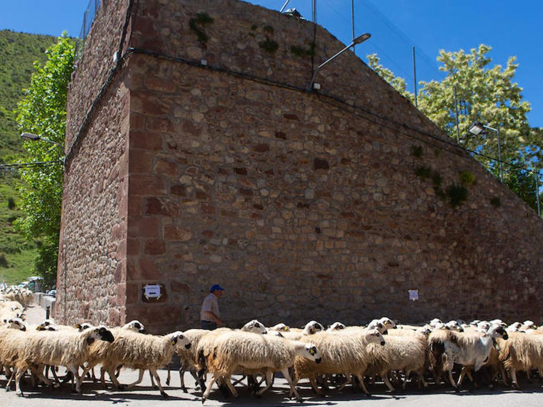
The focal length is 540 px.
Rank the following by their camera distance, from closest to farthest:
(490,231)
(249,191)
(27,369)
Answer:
(27,369) → (249,191) → (490,231)

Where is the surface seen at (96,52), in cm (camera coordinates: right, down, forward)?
(-445, -384, 1364)

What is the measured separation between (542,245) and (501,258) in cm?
221

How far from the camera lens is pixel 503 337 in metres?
8.87

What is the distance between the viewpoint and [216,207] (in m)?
10.6

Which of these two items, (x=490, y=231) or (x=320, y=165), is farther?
(x=490, y=231)

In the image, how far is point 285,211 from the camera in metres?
11.5

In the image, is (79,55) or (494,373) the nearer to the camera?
(494,373)

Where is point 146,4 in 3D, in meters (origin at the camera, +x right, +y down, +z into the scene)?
(-2.45, -3.92, 10.54)

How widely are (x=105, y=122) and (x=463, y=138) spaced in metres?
20.4

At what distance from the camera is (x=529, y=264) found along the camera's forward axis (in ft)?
55.5

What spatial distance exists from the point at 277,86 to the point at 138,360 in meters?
6.81

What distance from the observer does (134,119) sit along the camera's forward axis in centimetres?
1001

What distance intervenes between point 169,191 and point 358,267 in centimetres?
493

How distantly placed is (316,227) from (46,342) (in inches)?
248

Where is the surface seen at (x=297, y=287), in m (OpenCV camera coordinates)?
(0.54, 1.78, 11.42)

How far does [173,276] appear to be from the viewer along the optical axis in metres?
9.88

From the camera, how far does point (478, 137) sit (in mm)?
26906

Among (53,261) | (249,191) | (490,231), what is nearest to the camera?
(249,191)

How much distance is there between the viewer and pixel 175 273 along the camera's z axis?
9916 millimetres

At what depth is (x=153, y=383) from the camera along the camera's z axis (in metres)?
7.77

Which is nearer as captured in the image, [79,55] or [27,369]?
[27,369]

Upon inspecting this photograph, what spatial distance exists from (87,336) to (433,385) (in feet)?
18.8
